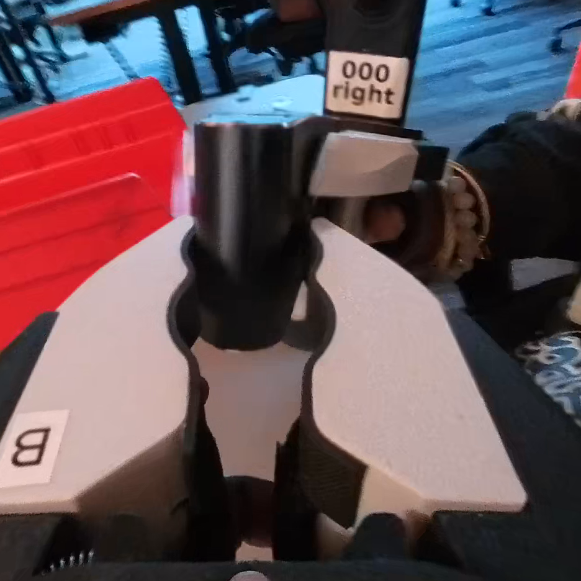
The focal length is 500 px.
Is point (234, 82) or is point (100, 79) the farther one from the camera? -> point (100, 79)
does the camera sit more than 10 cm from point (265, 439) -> yes
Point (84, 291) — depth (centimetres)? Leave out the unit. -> 9.5
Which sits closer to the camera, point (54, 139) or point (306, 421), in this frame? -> point (306, 421)
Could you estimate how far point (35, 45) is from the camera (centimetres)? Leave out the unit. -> 426.6
